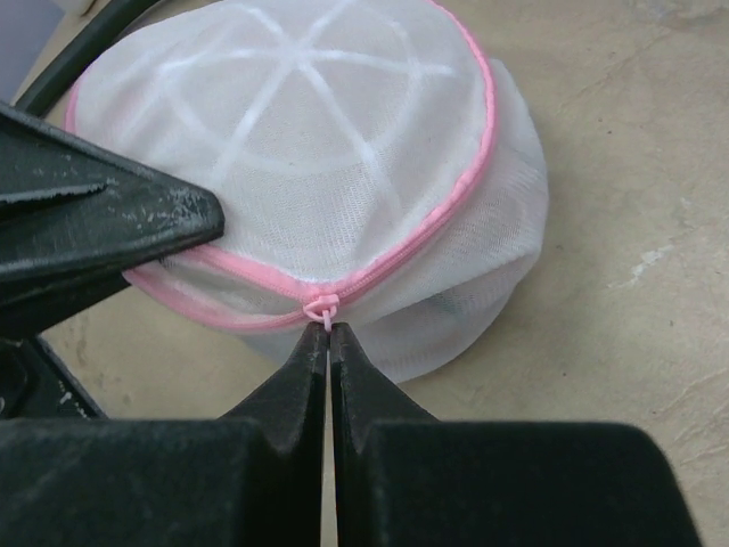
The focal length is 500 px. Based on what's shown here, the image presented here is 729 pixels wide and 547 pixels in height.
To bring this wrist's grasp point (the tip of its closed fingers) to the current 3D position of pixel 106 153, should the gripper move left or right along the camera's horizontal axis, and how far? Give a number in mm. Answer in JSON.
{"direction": "left", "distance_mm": 65}

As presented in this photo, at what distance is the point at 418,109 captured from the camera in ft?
0.539

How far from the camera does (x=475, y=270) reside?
0.167 m

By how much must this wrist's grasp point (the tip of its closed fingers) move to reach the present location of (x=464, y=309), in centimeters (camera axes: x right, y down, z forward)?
(4.9, -0.4, 4.4)

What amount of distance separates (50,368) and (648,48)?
440 mm

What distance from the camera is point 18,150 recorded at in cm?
13.8

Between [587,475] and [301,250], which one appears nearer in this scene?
[587,475]

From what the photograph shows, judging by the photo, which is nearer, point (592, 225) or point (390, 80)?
point (390, 80)

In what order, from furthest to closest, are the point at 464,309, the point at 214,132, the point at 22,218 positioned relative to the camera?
1. the point at 464,309
2. the point at 214,132
3. the point at 22,218

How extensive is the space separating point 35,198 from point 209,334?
0.629 feet

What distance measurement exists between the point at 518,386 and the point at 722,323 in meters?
0.081

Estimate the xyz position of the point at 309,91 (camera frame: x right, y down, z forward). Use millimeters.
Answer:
(-19, -60, 164)

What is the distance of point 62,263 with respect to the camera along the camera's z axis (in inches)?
4.97

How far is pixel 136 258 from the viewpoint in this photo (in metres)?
0.137

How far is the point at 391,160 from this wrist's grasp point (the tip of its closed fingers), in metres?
0.057

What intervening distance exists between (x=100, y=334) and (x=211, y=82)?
0.875ft

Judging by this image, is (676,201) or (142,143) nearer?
(142,143)

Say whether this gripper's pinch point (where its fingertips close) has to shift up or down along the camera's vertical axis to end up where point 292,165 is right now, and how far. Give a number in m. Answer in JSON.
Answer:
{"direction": "up", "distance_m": 0.051}

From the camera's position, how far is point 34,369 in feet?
1.226

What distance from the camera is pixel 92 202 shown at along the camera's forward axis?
138mm

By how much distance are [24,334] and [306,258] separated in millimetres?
98

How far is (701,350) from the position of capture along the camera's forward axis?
20.0cm

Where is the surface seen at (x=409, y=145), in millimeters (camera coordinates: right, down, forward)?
(14, -41, 160)

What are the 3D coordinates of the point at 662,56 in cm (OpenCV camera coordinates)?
(14.2, -10.3, 24.4)

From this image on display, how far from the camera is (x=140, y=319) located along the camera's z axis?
0.345 meters

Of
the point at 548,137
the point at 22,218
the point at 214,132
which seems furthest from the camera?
the point at 548,137

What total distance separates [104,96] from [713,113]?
0.826ft
